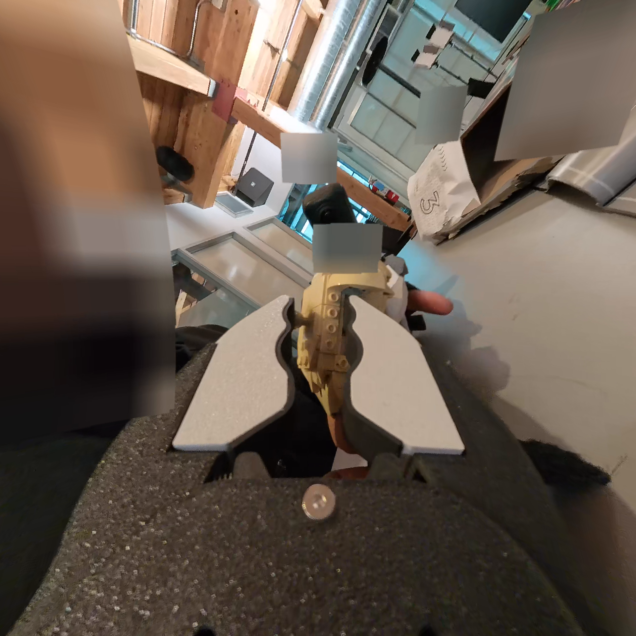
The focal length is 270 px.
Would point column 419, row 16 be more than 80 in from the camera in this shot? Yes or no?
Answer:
yes
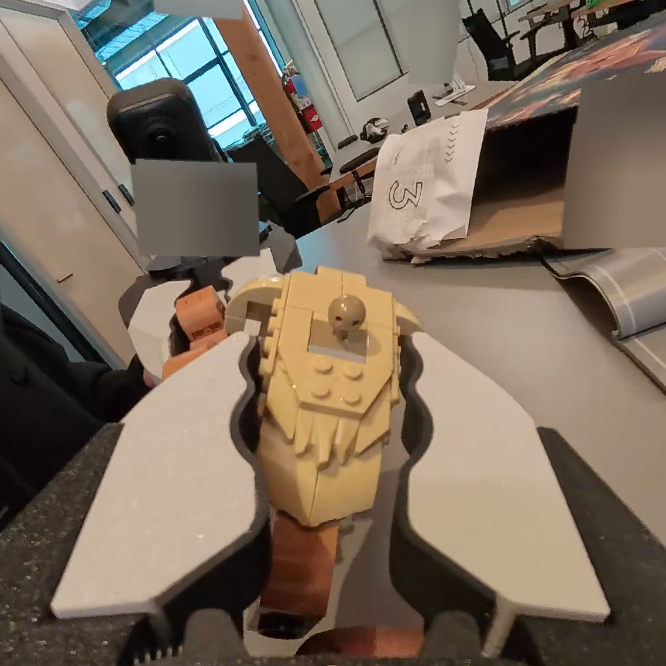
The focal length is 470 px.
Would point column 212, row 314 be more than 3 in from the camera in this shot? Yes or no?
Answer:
yes
